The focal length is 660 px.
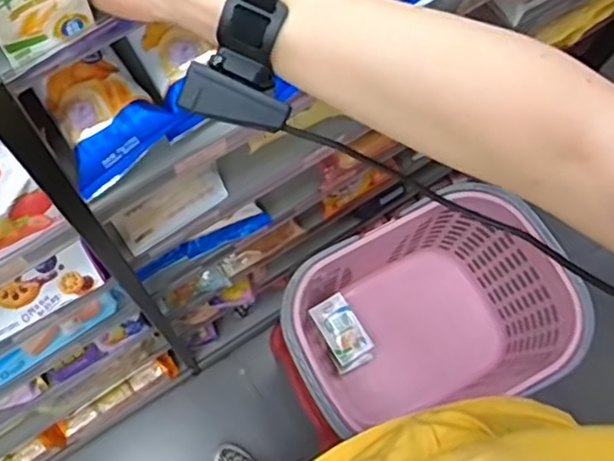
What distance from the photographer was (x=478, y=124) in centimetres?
37.5

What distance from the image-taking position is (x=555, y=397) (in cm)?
96.4

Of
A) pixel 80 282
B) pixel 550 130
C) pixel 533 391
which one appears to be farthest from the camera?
pixel 533 391

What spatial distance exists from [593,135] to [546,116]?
2.4 centimetres

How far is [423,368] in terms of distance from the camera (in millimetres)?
1202

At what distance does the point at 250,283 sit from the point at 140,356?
0.846 feet

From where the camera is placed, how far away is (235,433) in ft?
5.603

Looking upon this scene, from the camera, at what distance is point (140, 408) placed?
5.420 feet

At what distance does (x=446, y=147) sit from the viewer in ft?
1.301

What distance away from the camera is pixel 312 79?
0.399 m

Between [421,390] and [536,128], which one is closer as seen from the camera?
[536,128]

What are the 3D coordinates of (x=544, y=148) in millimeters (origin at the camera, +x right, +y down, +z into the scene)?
(125, -43, 366)

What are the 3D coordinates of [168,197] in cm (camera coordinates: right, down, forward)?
(-16.0, -3.9, 75.2)

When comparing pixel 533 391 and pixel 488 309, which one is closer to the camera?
pixel 533 391

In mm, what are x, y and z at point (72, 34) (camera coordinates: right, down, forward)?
(-161, -135, 443)

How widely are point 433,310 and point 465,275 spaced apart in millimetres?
85

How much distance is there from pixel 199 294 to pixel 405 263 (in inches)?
14.95

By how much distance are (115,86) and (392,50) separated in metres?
0.290

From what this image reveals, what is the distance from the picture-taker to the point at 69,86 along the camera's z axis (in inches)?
22.17

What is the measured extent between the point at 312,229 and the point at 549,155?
81.5 centimetres

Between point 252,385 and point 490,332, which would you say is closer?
point 490,332

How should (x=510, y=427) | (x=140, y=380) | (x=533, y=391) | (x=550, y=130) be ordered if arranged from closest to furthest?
(x=550, y=130), (x=510, y=427), (x=533, y=391), (x=140, y=380)

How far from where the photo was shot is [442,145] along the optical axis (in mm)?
397
